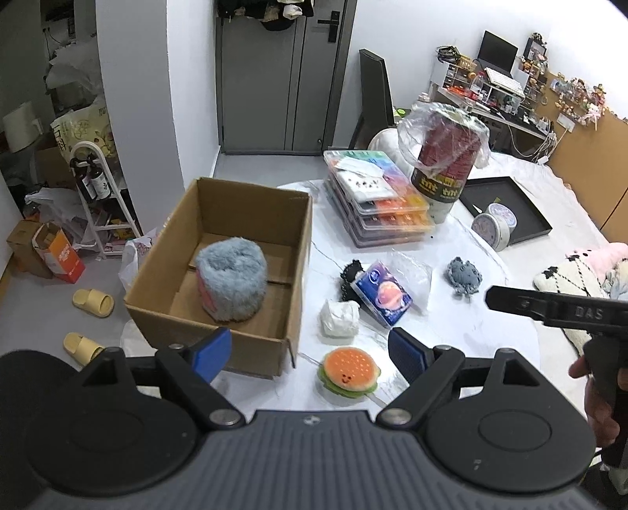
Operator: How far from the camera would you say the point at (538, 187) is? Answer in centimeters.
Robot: 129.6 cm or so.
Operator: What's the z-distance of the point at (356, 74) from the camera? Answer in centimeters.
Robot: 156.5 cm from the camera.
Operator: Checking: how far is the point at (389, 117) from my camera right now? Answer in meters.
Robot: About 1.429 m.
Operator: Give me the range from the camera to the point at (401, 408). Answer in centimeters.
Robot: The depth is 6.3 cm.
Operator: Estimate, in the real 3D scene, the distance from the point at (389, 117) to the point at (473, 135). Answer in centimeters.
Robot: Roughly 123.4 cm in a straight line.
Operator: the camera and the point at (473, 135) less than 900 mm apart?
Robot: yep
